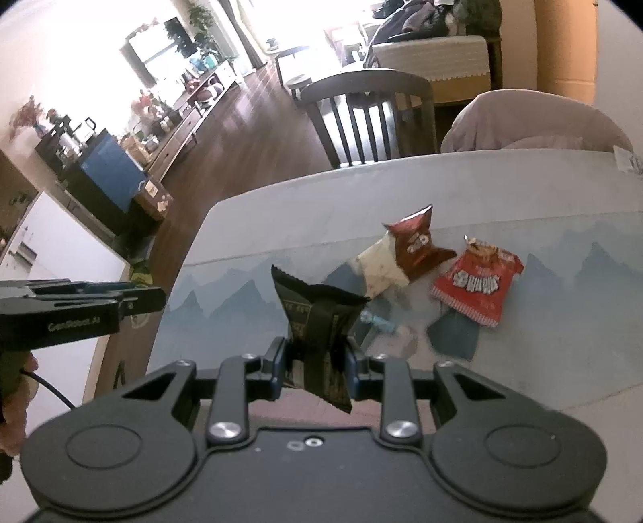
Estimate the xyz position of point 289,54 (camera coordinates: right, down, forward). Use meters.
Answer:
(-0.314, -2.394, 2.586)

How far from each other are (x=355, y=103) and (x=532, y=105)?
1862mm

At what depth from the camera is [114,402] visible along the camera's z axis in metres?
0.057

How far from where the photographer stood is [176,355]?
46.9 cm

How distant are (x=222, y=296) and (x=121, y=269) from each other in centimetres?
184.8

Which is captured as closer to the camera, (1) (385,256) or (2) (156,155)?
(1) (385,256)

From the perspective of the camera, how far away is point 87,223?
5.354ft

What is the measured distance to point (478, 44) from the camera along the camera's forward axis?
114.2 cm

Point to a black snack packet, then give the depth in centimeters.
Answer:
(319,326), 13.0 centimeters

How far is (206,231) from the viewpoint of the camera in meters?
0.617

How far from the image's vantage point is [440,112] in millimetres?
1664

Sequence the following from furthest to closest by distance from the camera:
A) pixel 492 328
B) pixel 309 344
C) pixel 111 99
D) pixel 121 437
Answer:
pixel 111 99
pixel 492 328
pixel 309 344
pixel 121 437

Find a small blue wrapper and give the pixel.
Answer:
[377,322]

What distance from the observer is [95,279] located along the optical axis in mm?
1601

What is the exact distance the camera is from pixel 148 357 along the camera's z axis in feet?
4.817

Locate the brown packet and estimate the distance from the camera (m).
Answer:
(416, 243), 0.373 m

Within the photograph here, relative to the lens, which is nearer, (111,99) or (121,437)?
(121,437)

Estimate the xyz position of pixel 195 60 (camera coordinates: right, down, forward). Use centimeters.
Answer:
(-163.3, -286.2, 296.4)

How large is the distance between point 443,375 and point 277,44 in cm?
366.5

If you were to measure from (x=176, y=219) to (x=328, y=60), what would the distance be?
8.098 feet
